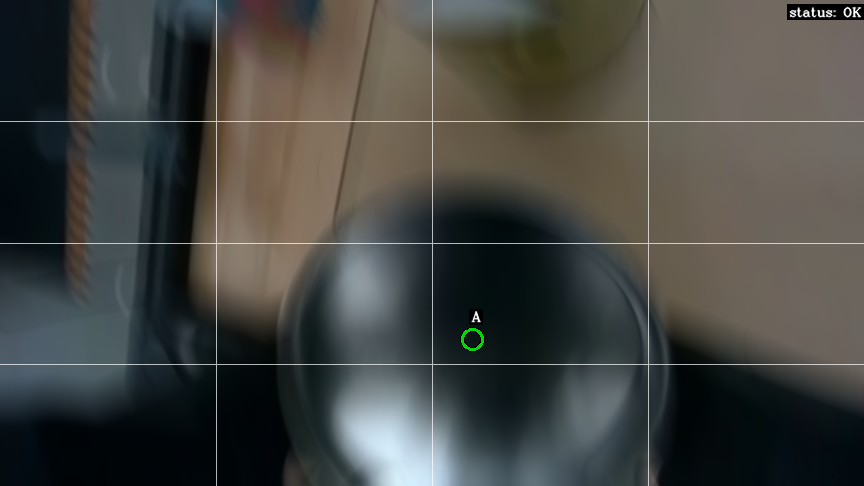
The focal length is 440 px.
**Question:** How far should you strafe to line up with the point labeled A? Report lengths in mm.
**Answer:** left by 2

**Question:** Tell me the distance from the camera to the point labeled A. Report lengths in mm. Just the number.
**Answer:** 92

